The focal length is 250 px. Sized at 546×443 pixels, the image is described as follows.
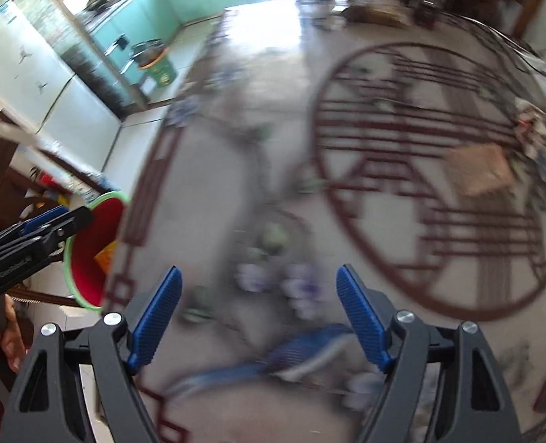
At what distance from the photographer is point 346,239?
228 millimetres

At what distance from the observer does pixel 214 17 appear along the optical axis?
75.11 inches

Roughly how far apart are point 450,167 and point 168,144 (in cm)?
36.9

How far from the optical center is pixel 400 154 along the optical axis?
0.794 ft

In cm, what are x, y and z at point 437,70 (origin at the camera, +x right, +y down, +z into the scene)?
(26.6, -23.0, 26.9)

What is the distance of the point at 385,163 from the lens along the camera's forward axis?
243 millimetres

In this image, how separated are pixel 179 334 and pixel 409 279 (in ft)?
0.774

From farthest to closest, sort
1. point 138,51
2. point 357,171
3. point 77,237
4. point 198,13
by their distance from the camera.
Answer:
point 198,13 → point 138,51 → point 77,237 → point 357,171

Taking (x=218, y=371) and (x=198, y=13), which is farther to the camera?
(x=198, y=13)

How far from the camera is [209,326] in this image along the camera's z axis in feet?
0.744

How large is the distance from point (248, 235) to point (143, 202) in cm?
15.8

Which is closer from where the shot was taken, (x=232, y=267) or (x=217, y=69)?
(x=232, y=267)

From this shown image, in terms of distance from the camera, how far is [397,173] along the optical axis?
236 mm

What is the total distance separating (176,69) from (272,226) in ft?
6.715

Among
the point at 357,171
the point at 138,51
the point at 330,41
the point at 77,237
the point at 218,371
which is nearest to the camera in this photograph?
the point at 218,371

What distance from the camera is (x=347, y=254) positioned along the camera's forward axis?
22.3 cm

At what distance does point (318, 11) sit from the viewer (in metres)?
0.372

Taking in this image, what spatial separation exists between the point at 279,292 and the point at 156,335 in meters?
0.152

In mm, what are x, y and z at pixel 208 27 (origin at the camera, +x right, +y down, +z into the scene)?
(-630, -1930, 1838)

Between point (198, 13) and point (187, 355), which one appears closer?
point (187, 355)

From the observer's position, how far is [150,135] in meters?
1.421

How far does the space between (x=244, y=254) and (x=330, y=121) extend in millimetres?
184

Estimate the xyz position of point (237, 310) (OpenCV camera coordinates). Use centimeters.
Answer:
(-3.3, 8.7, 22.7)
